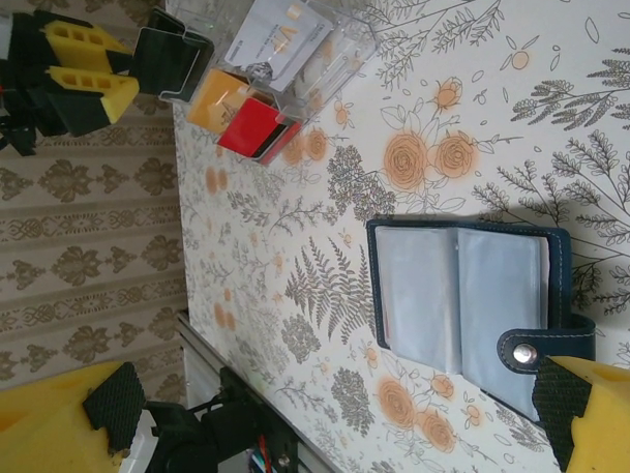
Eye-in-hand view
Question: Tell me how far the end effector's fingertips are from the white card at (x=274, y=33). (Unit: mm)
Answer: 281

